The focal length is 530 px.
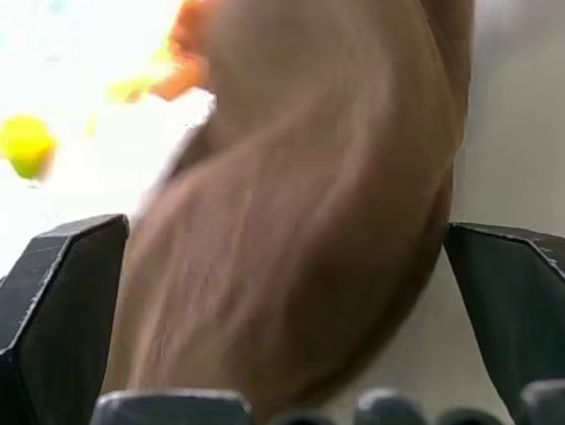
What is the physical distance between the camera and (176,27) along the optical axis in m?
0.35

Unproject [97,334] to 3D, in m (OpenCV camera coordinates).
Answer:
(-0.029, 0.019, 0.081)

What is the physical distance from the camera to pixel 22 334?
5.9 cm

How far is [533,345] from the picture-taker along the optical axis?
0.263 ft

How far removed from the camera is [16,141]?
571 mm

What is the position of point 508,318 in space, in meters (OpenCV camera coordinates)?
(0.036, 0.017, 0.087)

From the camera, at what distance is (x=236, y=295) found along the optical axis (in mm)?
108

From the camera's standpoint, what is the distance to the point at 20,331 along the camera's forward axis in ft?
0.19

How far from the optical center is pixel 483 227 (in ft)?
0.31

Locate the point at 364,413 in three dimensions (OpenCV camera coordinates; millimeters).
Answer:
(9, 22, 58)

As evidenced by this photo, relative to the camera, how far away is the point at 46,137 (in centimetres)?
56.1

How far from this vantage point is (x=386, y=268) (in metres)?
0.10

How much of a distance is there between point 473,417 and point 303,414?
1.7cm
